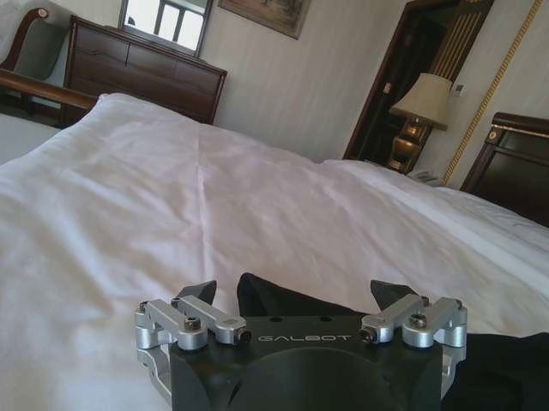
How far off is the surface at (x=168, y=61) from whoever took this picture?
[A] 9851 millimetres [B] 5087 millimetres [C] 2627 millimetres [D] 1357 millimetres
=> [C]
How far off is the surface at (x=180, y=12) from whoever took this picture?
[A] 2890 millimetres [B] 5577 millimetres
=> [A]
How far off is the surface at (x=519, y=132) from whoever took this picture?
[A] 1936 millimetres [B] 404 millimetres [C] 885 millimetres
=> [A]
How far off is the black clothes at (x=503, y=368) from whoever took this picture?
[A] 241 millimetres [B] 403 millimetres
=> [B]
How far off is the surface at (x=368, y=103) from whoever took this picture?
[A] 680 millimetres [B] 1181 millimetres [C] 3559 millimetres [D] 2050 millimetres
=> [C]
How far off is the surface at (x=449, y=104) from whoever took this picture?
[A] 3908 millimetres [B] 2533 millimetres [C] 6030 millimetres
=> [B]
